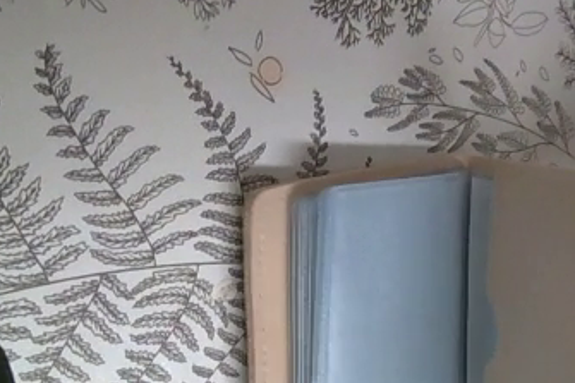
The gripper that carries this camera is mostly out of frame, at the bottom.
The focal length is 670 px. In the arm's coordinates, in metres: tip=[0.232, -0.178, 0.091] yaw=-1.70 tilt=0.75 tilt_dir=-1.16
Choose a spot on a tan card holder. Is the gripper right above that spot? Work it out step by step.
Tan card holder: at (550, 363)
Where the gripper would land: (123, 258)
Offset right in the image ≈ 0.097 m
Offset up in the image ≈ -0.037 m
Image right, in the arm's axes = (cos(yaw), sin(yaw)) = (cos(-1.70), sin(-1.70)) = (-0.129, -0.992)
Image up, in the arm's axes = (-sin(yaw), cos(yaw)) = (0.992, -0.129)
Move = offset right × image right + offset up × image up = 0.097 × (-0.129, -0.992) + (-0.037) × (0.992, -0.129) = (-0.049, -0.091) m
New position = tip + move = (0.232, -0.178) + (-0.049, -0.091) = (0.183, -0.269) m
Length of the move = √((-0.049)² + (-0.091)²) = 0.103 m
Lined up (within 0.02 m)? 0.103 ≥ 0.02, so no
